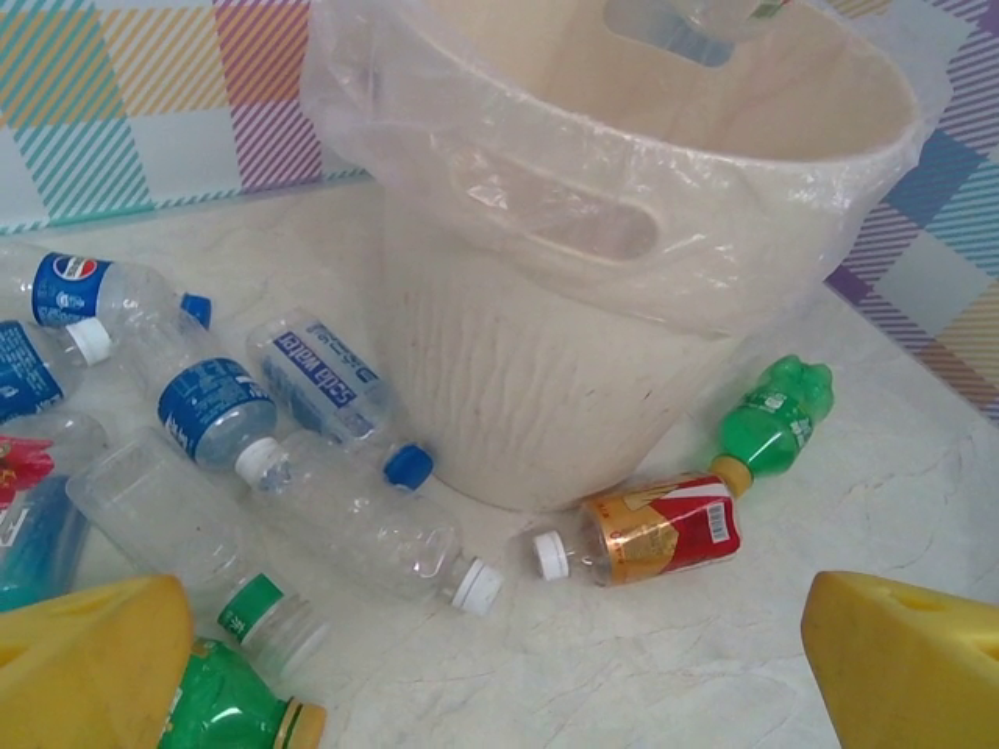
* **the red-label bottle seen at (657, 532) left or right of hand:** Right.
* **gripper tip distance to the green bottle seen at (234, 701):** 27 cm.
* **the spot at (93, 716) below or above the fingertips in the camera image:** Below.
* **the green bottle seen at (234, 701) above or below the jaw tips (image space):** Below.
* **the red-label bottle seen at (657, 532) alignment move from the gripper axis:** Right by 11 cm; down by 19 cm.
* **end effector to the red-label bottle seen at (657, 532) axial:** 24 cm.
